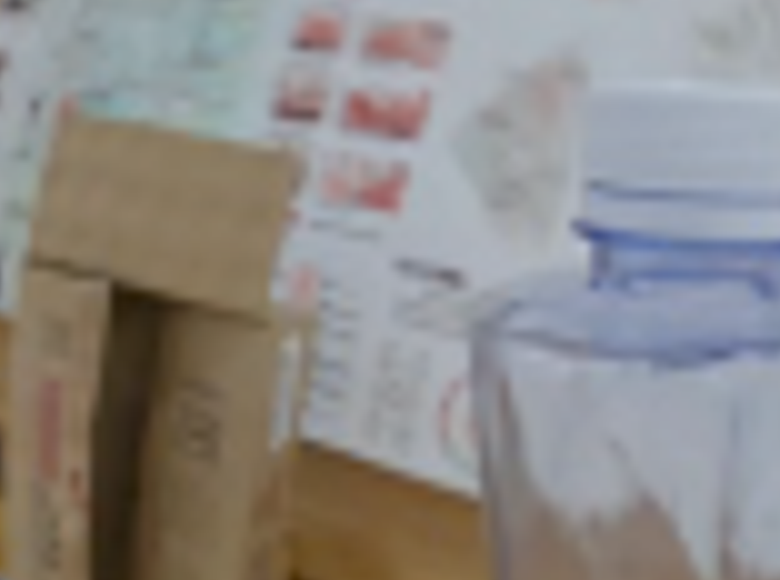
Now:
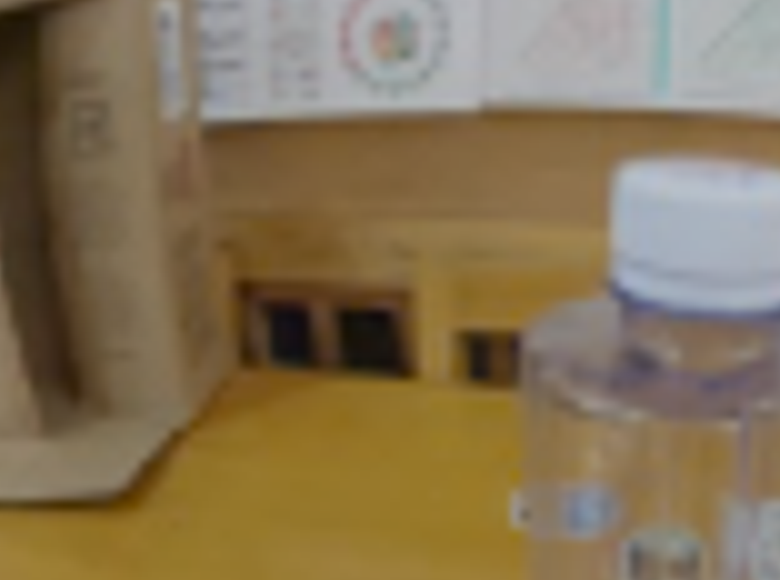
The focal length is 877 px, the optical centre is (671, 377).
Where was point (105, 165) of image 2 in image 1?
[206, 471]
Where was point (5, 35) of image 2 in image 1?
[133, 305]
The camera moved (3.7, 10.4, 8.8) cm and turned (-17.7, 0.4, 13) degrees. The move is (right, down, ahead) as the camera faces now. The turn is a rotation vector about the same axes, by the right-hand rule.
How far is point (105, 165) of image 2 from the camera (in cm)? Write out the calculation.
Match in image 1: (206, 471)
Lens distortion: too large to triangulate
Estimated depth ≈ 45.9 cm
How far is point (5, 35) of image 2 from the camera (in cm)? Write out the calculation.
Match in image 1: (133, 305)
Lens distortion: too large to triangulate
Estimated depth ≈ 41.8 cm
